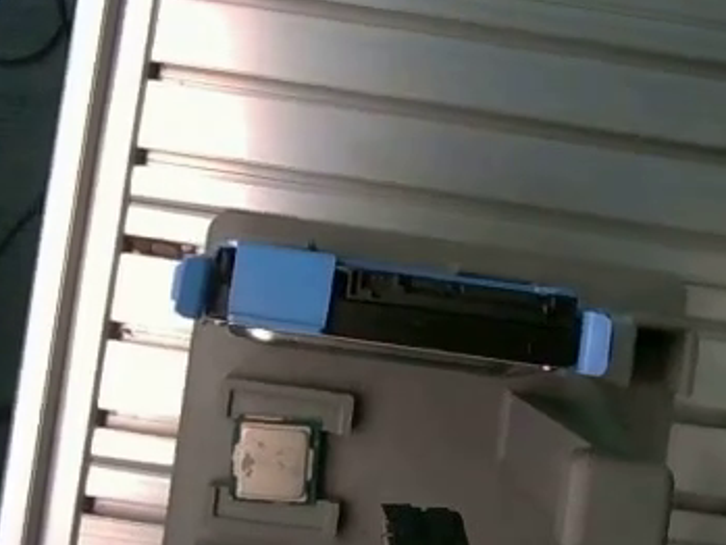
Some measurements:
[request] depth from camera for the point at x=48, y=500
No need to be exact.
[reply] It's about 376 millimeters away.
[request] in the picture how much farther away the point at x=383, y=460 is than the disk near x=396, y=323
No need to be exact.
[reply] Around 148 millimeters deeper.
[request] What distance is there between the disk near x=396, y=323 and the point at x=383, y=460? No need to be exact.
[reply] I'd say 164 millimeters.
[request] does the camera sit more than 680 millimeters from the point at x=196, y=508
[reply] No
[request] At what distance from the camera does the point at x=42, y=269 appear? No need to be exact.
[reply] 372 millimeters from the camera.
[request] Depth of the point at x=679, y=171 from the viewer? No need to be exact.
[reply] Depth: 376 millimeters.
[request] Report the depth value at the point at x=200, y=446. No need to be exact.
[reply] Its depth is about 365 millimeters.
